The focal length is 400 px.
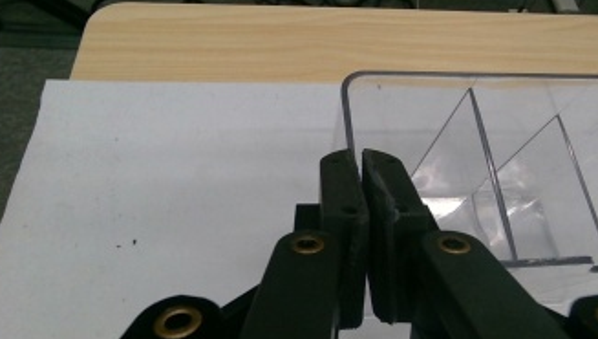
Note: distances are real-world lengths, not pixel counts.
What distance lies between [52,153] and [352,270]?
8.42 inches

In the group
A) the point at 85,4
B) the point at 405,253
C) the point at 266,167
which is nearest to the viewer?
the point at 405,253

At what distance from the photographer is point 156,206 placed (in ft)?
0.714

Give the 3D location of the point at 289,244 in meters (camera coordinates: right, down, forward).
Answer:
(-0.002, 0.014, 0.076)

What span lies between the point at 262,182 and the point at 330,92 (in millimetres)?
77

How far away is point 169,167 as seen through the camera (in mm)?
229

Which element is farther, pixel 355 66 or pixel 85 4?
pixel 85 4

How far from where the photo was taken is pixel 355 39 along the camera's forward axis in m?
0.308

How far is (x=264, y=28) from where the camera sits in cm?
31.2

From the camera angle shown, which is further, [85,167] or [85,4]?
[85,4]

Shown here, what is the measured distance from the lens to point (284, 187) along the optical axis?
0.222 m

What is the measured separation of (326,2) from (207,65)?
43.31 inches

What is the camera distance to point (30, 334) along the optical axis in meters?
0.186

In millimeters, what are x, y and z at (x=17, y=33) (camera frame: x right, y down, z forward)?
(-804, -387, 1213)

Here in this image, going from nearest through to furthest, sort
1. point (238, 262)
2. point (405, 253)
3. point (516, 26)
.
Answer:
point (405, 253) → point (238, 262) → point (516, 26)

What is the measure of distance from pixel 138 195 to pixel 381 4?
48.14 inches

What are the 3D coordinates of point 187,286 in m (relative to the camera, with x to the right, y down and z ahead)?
(-0.054, 0.057, 0.196)

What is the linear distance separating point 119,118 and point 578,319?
0.812 ft

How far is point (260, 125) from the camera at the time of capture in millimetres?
244

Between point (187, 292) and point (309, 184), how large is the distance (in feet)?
0.275

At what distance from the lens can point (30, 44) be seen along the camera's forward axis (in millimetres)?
1193

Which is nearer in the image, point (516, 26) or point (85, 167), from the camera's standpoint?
point (85, 167)

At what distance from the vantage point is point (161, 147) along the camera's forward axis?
236mm
